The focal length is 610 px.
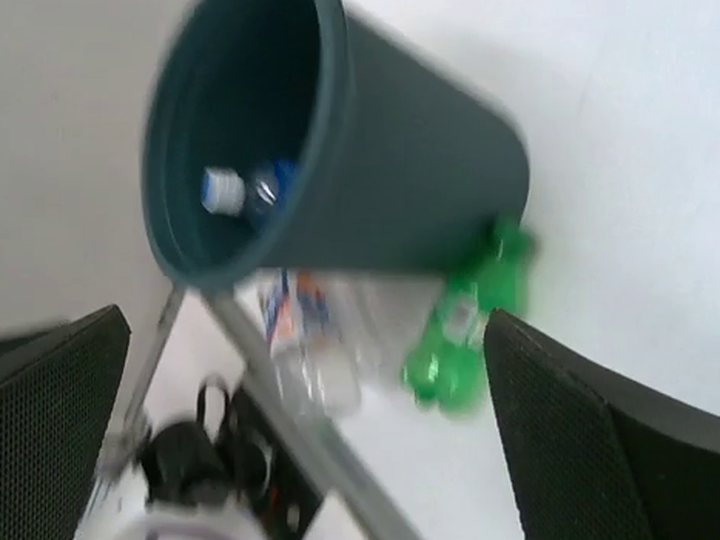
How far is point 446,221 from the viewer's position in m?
0.44

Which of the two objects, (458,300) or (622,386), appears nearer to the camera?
(622,386)

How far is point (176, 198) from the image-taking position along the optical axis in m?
0.47

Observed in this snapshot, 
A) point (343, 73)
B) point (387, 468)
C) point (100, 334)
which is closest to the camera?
point (100, 334)

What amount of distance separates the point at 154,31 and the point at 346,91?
19.04 inches

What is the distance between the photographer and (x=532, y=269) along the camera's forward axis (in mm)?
486

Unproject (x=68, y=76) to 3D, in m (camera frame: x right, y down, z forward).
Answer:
(-0.336, -0.223, 0.668)

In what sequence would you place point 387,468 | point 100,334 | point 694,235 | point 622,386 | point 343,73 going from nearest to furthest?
point 622,386
point 100,334
point 343,73
point 694,235
point 387,468

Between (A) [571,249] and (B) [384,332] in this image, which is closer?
(A) [571,249]

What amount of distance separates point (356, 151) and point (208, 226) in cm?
17.6

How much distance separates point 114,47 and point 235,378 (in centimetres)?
42.8

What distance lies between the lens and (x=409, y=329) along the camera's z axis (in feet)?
1.88

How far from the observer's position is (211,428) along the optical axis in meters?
0.80

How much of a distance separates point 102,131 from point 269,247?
49.4 centimetres

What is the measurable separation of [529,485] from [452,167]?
1.056 feet

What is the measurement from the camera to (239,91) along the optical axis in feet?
1.62

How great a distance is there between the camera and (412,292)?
1.886ft

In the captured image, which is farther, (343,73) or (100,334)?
(343,73)

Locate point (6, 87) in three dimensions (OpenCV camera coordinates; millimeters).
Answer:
(-390, -202, 637)

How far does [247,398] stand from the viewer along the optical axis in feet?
2.44

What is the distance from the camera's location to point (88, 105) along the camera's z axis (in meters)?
0.70

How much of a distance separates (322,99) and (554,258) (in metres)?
0.24

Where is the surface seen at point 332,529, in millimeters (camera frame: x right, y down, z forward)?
(-28, 261, 614)
